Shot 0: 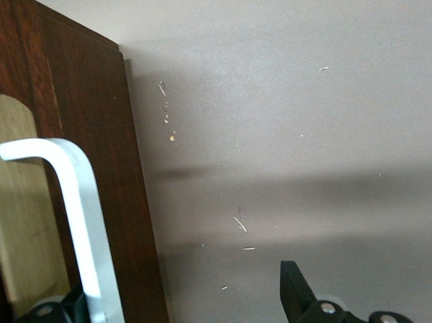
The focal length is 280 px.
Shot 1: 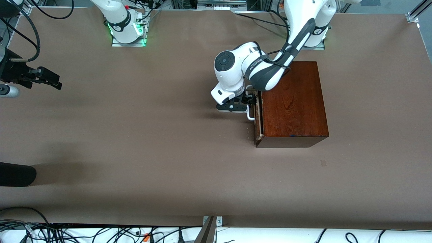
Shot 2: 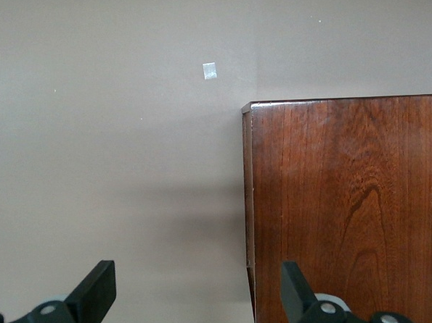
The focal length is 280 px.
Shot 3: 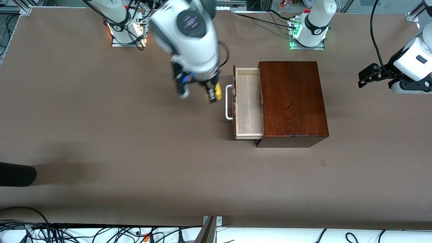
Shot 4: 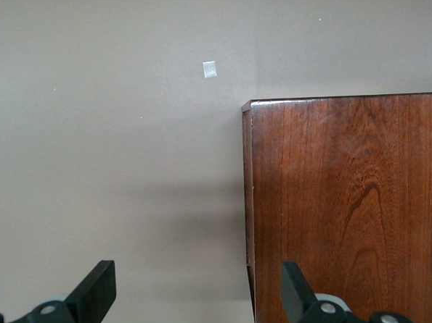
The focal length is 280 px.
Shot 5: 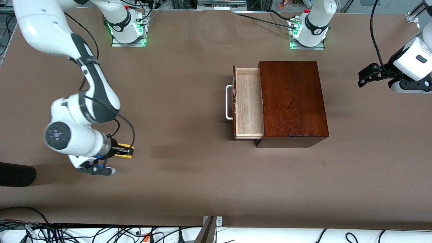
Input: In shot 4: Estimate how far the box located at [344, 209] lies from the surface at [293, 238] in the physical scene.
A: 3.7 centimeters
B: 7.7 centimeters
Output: B
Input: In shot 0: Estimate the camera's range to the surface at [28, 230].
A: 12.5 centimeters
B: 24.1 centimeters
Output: A
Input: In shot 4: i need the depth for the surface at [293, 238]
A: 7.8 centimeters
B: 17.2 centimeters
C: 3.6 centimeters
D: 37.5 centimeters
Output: D
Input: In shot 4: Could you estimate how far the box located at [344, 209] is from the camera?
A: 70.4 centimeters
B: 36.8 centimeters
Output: B
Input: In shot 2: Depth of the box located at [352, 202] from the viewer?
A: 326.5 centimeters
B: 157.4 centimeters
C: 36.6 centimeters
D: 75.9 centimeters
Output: C
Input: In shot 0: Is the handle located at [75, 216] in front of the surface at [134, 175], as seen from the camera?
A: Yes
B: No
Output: A
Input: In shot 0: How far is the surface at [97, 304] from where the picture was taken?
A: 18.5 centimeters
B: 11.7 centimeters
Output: B
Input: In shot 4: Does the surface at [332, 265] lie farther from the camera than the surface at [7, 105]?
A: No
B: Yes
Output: A
